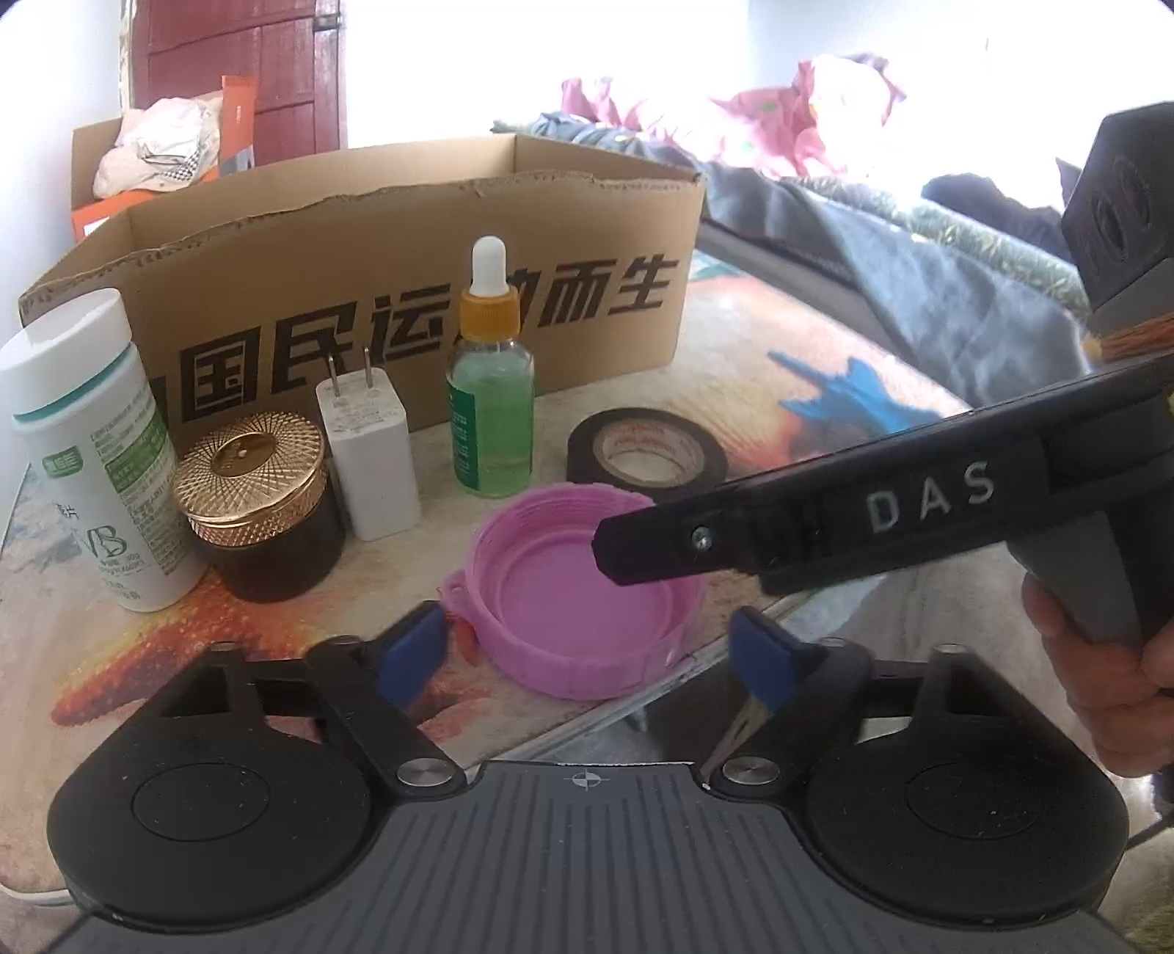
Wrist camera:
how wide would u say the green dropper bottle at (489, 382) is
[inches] Around 1.1 inches.
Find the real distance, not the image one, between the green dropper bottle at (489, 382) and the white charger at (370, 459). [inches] Around 1.8 inches.
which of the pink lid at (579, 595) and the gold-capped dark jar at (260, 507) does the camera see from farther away The pink lid.
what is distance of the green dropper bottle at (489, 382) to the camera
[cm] Around 17.2 centimeters.
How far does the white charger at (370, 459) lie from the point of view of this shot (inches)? Around 6.4 inches.
